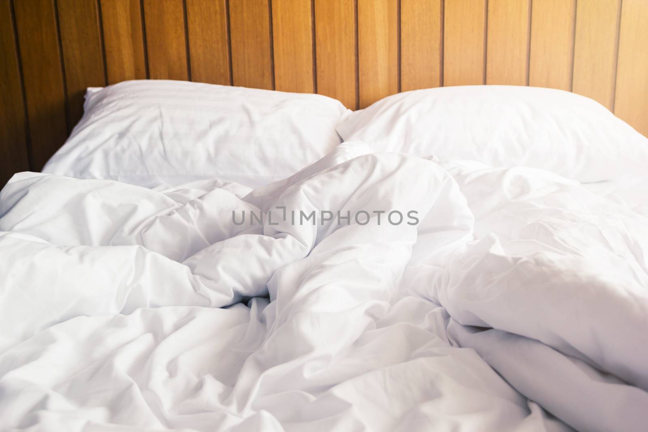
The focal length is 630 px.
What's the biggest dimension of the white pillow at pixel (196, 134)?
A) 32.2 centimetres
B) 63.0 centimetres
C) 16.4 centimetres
B
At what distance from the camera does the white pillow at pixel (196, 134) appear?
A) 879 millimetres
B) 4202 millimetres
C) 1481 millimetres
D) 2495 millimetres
C
